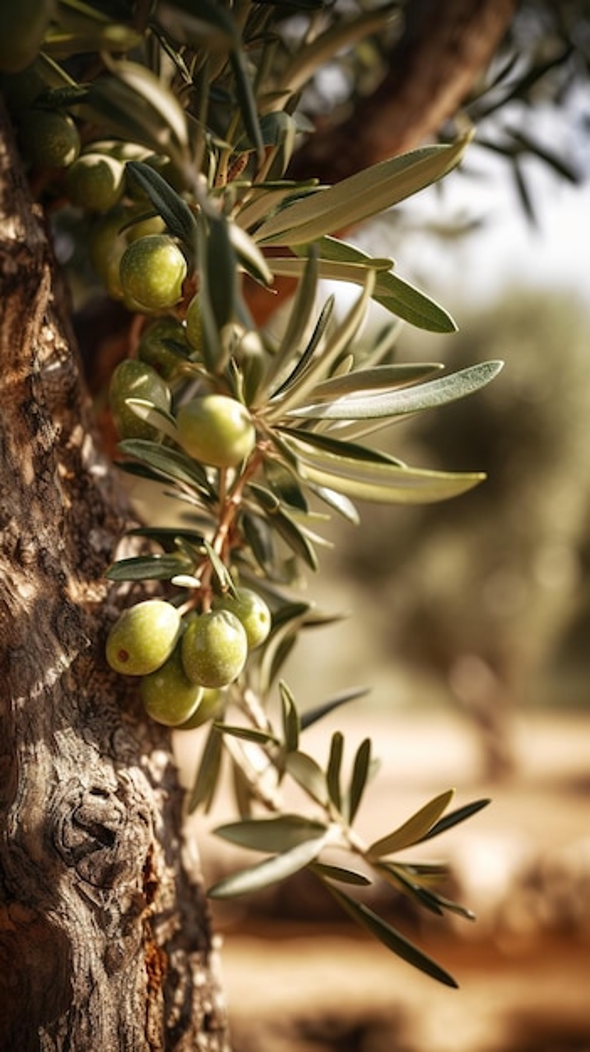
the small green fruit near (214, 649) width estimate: 18mm.
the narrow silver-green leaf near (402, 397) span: 60mm.
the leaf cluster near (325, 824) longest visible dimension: 105mm.
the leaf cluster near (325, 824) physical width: 65mm.
